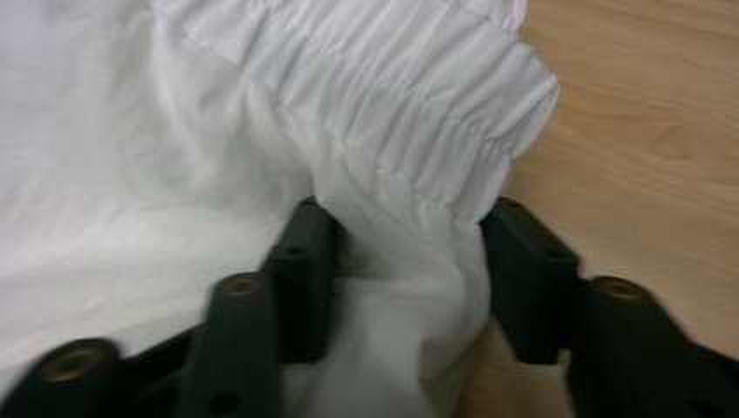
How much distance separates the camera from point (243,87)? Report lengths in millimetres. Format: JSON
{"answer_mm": 119}
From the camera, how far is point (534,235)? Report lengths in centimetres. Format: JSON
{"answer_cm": 7.6}
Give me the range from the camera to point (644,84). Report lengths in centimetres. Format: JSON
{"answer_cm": 13.4}
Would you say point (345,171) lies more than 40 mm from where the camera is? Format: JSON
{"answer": true}
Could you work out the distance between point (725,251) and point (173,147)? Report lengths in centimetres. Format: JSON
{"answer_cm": 16.5}
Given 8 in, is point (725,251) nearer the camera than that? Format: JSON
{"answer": true}
